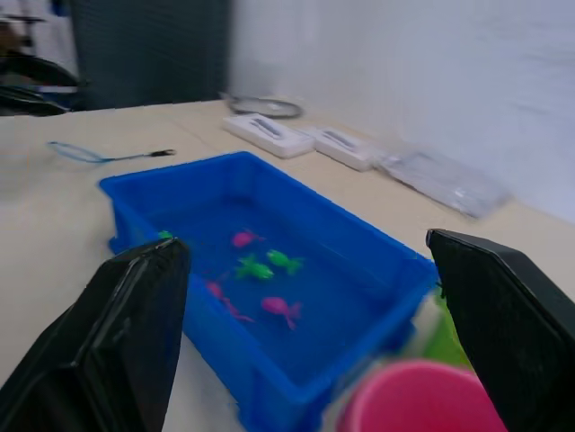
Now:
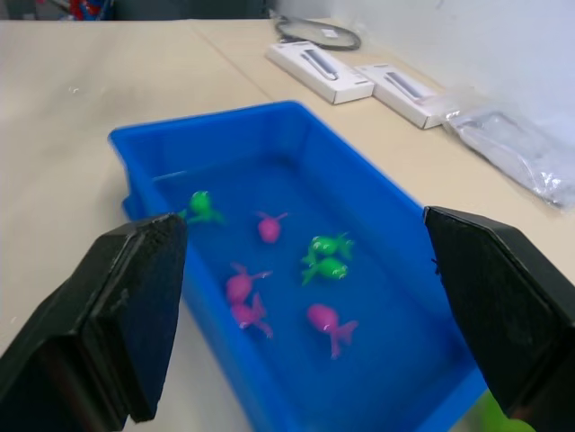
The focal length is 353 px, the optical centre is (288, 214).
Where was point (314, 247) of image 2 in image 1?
[268, 255]
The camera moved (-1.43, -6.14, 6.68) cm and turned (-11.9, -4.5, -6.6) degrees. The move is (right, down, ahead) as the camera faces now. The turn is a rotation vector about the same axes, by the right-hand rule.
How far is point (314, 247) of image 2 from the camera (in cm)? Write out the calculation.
Same point in image 1: (268, 255)
Lens distortion: small
With the camera's turn undone = (268, 255) rotated by (11.9, 4.5, 6.6) degrees = (295, 181)
Shift in y = 181 - 247 = -66 px
Pixels from centre = 181 - 214 = -33 px
Depth = (focal length · move down - pixels from centre · move ahead) / shift = (353 · (-6.14) - (-33) · 6.68) / (-66) = (-2167.42 - (-220.44)) / (-66) = -1946.98 / (-66) = 29.5 cm
